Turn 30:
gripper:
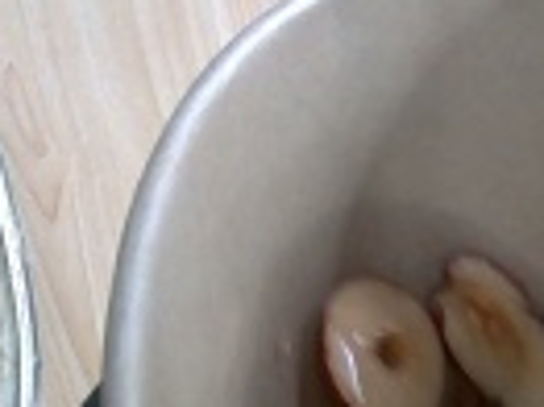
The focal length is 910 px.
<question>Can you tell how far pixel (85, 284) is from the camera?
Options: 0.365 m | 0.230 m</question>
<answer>0.365 m</answer>
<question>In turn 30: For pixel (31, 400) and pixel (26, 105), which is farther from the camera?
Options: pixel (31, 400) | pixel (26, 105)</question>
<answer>pixel (26, 105)</answer>
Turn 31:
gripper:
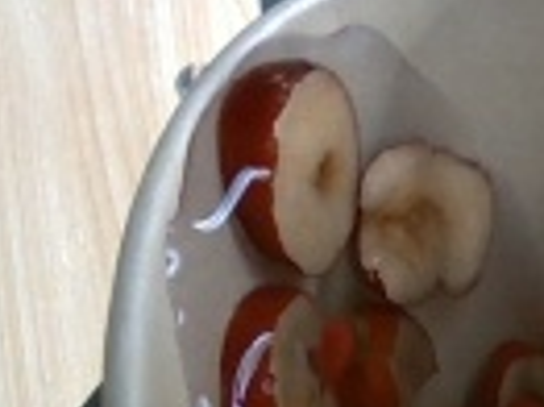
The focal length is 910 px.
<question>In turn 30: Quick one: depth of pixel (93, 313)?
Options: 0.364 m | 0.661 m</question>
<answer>0.364 m</answer>
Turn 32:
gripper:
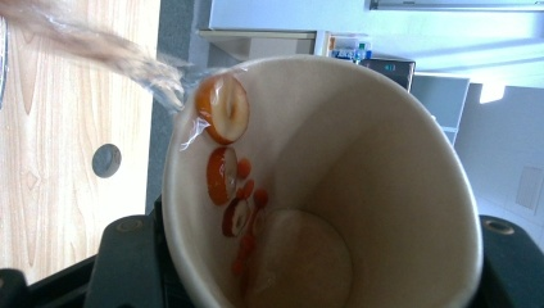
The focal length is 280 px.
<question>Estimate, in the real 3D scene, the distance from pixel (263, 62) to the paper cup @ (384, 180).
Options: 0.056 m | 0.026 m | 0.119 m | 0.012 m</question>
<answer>0.056 m</answer>
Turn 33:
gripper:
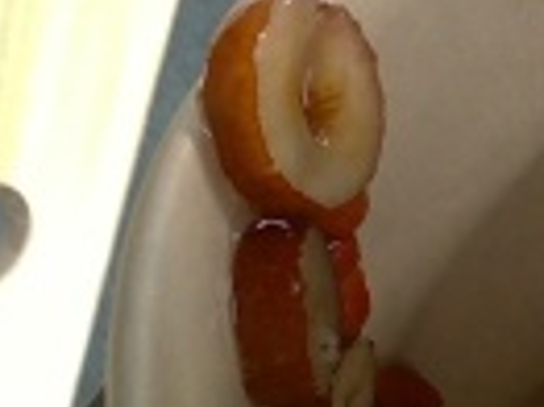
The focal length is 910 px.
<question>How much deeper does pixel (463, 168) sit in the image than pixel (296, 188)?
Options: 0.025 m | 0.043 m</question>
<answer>0.025 m</answer>
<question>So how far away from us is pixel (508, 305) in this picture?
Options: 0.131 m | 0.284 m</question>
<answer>0.131 m</answer>
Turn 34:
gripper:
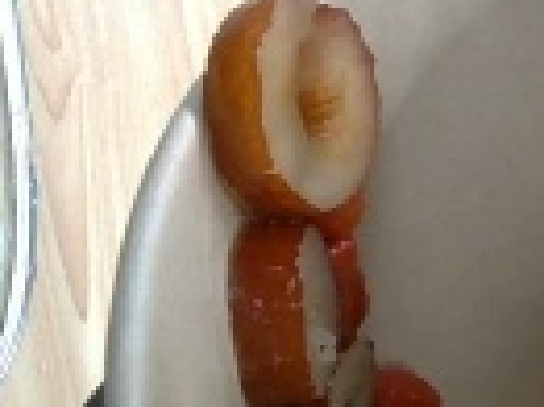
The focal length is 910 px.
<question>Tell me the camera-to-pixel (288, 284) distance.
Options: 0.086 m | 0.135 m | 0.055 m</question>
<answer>0.086 m</answer>
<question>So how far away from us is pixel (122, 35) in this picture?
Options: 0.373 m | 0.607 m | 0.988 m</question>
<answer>0.373 m</answer>
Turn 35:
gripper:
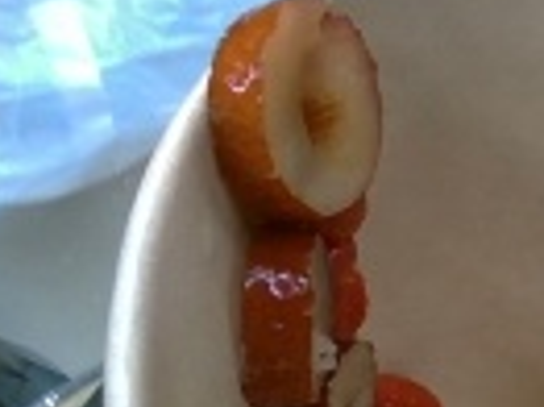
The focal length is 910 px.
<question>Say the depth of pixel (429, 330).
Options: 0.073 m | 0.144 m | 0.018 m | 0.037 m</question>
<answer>0.144 m</answer>
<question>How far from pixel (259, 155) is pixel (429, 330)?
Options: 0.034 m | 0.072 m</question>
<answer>0.072 m</answer>
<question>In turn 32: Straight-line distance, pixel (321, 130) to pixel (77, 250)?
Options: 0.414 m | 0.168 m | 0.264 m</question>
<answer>0.414 m</answer>
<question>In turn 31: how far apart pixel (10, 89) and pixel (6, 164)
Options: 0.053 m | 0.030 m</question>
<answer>0.030 m</answer>
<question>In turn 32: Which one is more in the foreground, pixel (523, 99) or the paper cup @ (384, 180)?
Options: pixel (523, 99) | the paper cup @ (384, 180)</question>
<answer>the paper cup @ (384, 180)</answer>
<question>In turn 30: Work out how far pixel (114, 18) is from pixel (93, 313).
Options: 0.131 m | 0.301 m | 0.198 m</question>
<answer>0.131 m</answer>
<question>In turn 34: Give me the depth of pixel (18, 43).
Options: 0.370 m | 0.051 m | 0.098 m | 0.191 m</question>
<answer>0.191 m</answer>
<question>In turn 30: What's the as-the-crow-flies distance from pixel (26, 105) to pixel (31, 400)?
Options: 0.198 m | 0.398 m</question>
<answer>0.198 m</answer>
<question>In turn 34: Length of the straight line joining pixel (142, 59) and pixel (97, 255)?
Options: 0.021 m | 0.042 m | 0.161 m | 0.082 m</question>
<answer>0.082 m</answer>
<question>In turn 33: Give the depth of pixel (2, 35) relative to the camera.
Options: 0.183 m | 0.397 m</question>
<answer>0.397 m</answer>
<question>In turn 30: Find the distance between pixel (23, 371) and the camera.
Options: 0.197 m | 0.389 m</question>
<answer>0.197 m</answer>
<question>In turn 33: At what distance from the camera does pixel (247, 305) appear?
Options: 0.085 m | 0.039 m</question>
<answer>0.085 m</answer>
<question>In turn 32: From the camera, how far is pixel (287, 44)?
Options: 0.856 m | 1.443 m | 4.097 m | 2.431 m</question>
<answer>1.443 m</answer>
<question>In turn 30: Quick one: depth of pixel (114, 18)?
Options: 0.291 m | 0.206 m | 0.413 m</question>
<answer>0.413 m</answer>
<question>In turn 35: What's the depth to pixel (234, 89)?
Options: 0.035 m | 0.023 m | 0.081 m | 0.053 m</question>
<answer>0.081 m</answer>
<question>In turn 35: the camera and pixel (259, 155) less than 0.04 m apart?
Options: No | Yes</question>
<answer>No</answer>
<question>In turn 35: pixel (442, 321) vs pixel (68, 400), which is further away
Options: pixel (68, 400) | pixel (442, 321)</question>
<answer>pixel (68, 400)</answer>
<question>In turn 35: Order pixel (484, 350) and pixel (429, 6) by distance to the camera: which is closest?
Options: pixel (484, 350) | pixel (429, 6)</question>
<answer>pixel (429, 6)</answer>
